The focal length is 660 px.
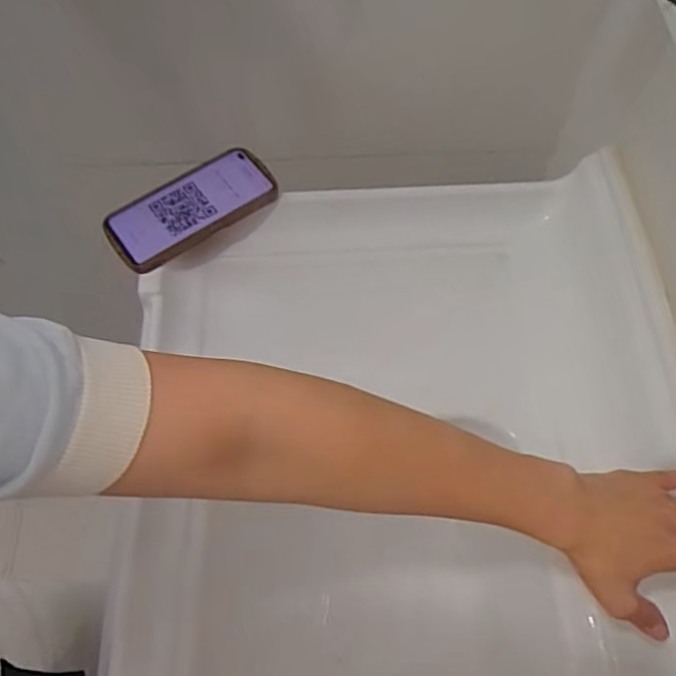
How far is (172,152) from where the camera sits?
2.772ft

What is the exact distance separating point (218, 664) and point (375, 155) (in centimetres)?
60.6

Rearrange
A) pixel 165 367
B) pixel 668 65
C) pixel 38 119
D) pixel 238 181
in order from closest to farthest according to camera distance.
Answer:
pixel 165 367
pixel 668 65
pixel 238 181
pixel 38 119

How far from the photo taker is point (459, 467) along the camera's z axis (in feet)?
1.135

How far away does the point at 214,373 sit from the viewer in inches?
12.28

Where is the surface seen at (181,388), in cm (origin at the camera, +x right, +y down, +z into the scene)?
(-7.3, 2.3, 30.4)

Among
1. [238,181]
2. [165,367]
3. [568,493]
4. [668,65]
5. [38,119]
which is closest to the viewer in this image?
[165,367]

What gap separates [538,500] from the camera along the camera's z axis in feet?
1.218

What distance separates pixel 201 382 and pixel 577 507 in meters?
0.229

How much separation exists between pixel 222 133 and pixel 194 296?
0.257m

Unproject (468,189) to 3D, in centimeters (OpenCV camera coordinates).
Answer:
(13.7, -15.6, 68.8)

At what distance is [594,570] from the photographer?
38.9 cm

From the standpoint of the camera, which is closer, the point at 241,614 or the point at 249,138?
the point at 241,614

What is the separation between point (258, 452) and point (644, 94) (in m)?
0.530

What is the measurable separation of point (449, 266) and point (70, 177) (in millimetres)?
514

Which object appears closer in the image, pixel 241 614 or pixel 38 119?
pixel 241 614

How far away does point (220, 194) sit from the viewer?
0.665m

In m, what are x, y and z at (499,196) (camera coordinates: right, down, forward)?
(0.168, -0.148, 0.684)

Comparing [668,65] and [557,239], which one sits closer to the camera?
[668,65]

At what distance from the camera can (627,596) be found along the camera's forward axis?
387mm

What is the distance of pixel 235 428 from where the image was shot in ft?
1.016

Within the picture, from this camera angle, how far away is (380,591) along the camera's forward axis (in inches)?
24.93

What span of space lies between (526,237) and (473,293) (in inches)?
3.09
